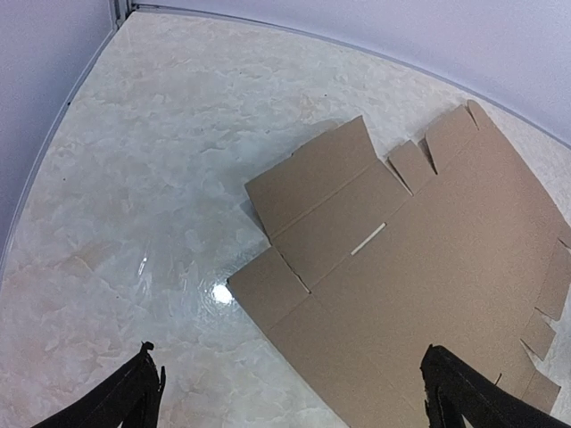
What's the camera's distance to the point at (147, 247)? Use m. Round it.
Roughly 0.28 metres.

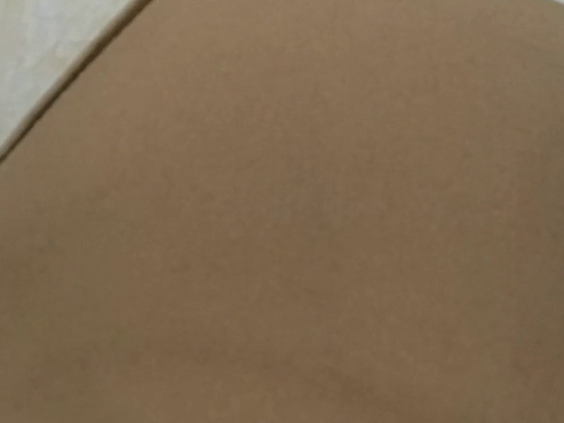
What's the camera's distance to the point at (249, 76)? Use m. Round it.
Roughly 0.15 metres.

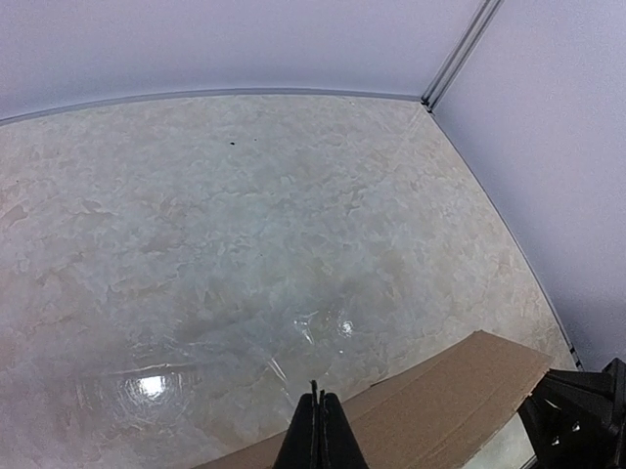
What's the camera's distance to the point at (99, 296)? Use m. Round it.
Roughly 0.32 metres.

